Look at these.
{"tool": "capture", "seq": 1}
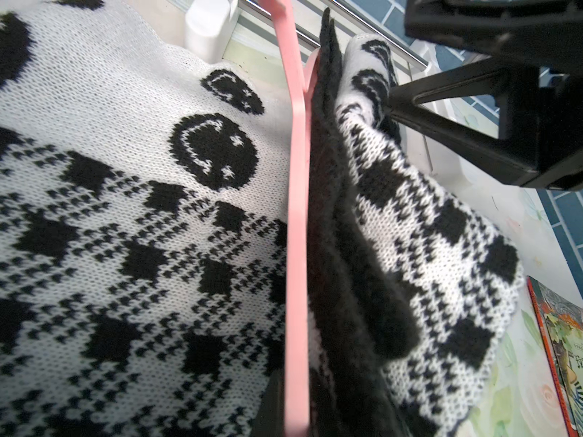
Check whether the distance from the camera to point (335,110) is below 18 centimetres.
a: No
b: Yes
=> b
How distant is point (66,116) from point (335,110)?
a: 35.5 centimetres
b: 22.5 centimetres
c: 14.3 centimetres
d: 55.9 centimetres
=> c
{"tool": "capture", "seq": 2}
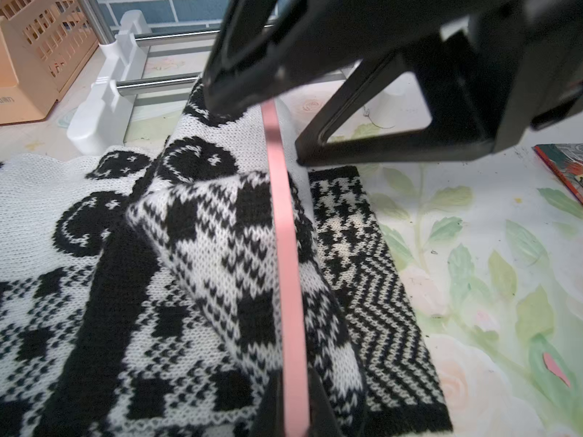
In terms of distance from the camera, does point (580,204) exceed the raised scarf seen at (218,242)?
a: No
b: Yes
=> b
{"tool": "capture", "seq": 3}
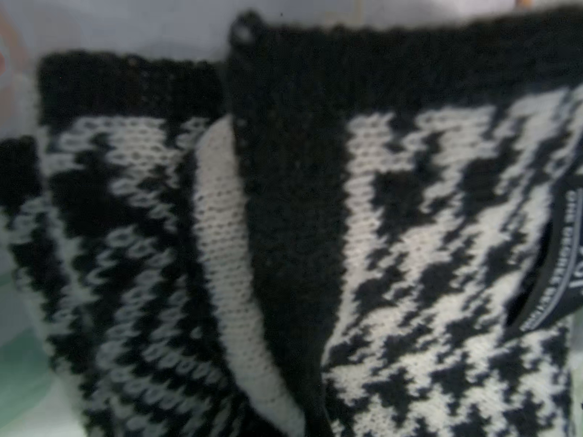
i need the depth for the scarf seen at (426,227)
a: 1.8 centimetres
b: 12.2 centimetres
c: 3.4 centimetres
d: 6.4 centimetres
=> d
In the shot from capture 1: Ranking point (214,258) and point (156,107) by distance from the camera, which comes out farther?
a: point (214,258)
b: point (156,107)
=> b
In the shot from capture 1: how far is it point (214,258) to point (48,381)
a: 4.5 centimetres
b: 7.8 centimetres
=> b
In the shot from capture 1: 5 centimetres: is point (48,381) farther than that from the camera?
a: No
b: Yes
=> b
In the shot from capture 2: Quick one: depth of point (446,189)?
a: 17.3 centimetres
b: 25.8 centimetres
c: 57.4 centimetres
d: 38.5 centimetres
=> b
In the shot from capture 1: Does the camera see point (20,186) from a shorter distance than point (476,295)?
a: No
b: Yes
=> a
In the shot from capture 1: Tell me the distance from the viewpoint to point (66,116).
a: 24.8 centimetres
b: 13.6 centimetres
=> b
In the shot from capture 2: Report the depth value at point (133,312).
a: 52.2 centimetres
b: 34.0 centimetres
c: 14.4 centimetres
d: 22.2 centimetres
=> c
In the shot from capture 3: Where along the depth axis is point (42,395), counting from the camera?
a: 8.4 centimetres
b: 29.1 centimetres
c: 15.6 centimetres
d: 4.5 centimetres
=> a
